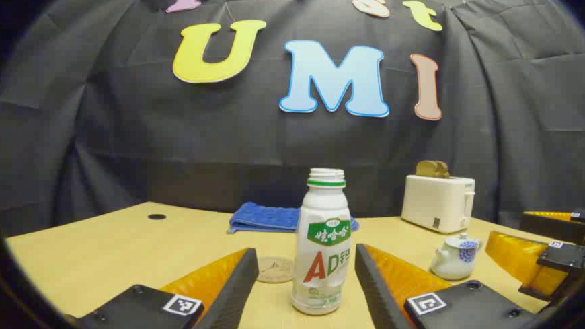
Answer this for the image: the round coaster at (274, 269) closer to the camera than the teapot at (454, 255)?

No

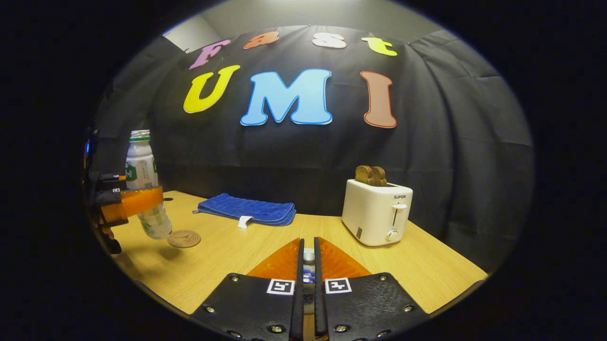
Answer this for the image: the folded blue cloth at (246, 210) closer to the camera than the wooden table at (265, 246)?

No

